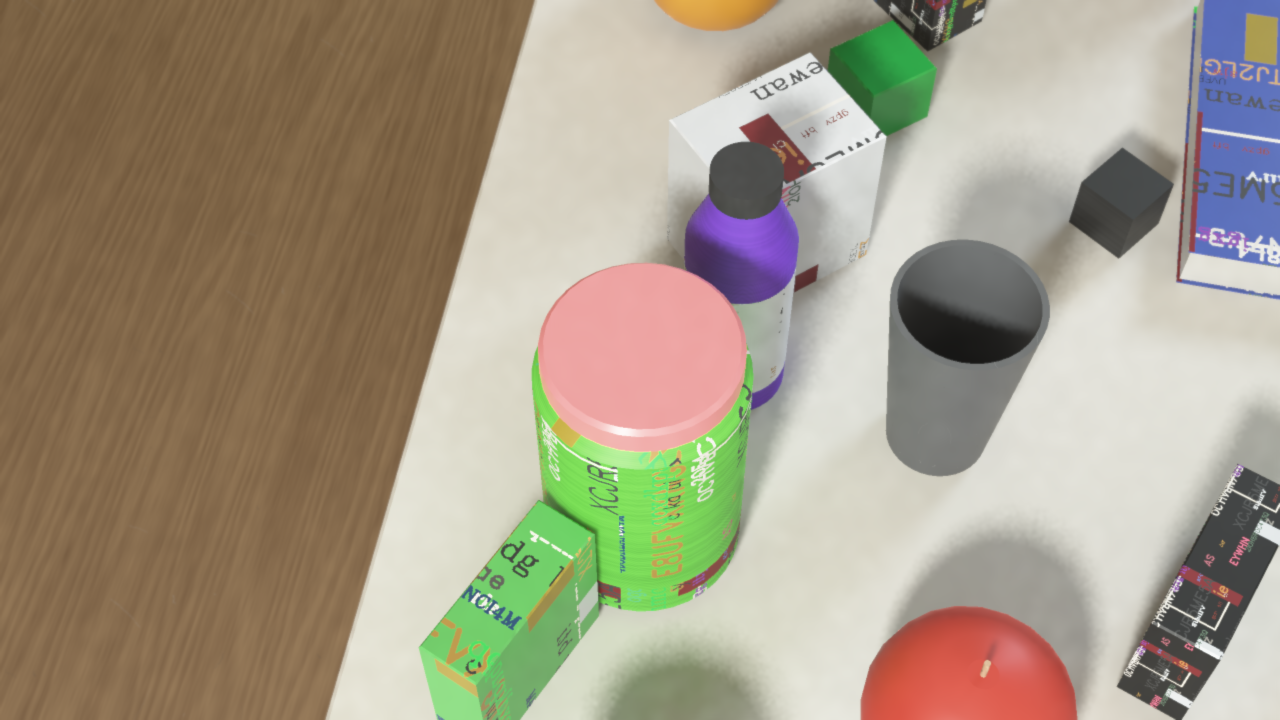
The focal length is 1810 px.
What's the depth to the cube near column 885, row 76?
A. 42.8 cm B. 89.7 cm
B.
What's the depth to the box near column 1207, row 596?
A. 154.1 cm B. 32.9 cm C. 71.2 cm D. 15.2 cm
C.
What's the depth to the spot at pixel column 639, row 319?
A. 44.2 cm B. 68.4 cm
B.
What's the depth to the spot at pixel column 836, row 251?
A. 86.4 cm B. 44.8 cm C. 166.5 cm D. 320.8 cm
A.
What's the depth to the spot at pixel column 239, row 276?
A. 774.5 cm B. 371.7 cm C. 178.4 cm D. 85.6 cm
C.
What's the depth to the spot at pixel column 62, row 46?
A. 195.1 cm B. 92.4 cm C. 412.2 cm D. 870.7 cm
A.
